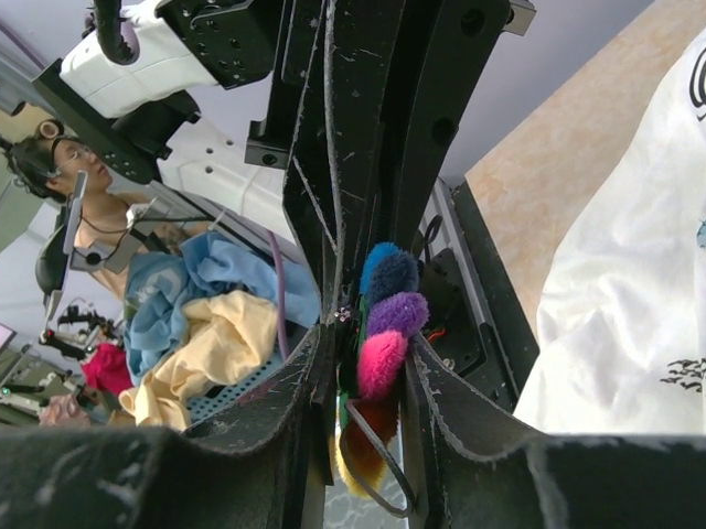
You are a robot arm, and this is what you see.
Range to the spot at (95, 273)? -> The camera is 0.903 m from the spot at (95, 273).
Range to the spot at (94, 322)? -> The camera is 3.039 m from the spot at (94, 322).
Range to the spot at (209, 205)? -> The camera is 0.792 m from the spot at (209, 205).
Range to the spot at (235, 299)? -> The camera is 0.761 m from the spot at (235, 299).
